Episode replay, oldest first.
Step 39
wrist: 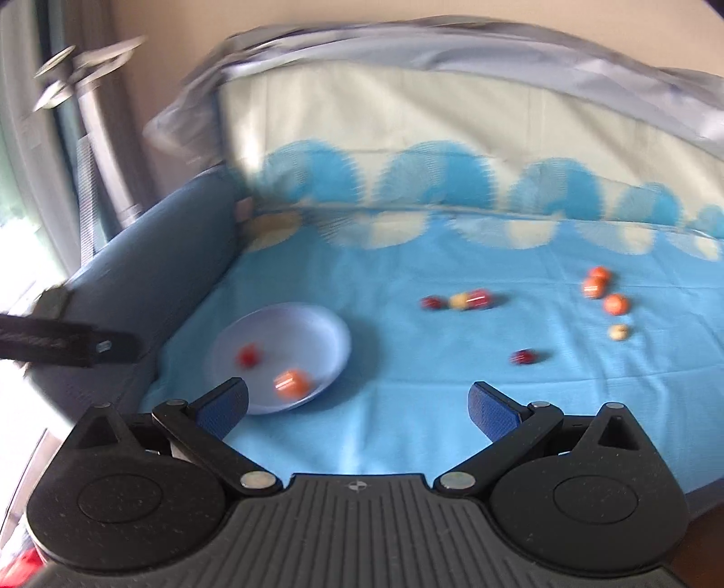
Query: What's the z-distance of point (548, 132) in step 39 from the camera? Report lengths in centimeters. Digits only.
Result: 60.3
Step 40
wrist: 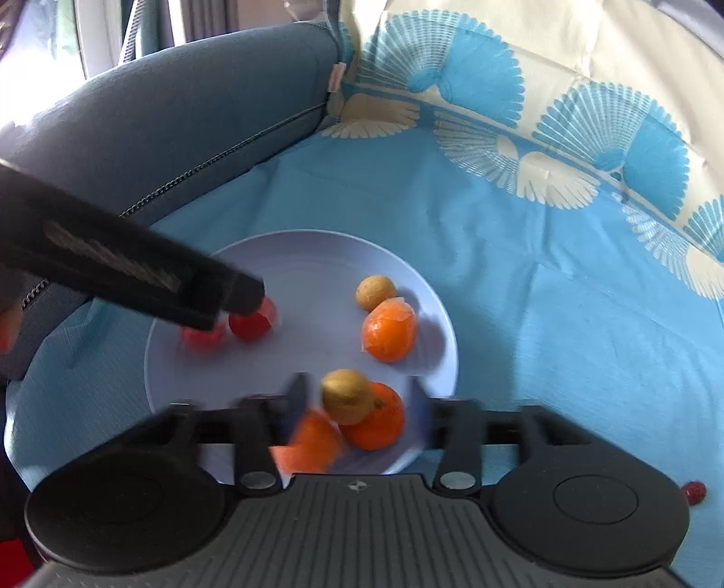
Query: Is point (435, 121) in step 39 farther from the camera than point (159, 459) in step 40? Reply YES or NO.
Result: YES
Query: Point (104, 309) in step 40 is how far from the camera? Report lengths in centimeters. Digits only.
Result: 21.7
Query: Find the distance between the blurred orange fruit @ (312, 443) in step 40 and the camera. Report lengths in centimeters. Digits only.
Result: 15.5
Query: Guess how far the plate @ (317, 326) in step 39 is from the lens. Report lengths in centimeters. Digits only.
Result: 50.2
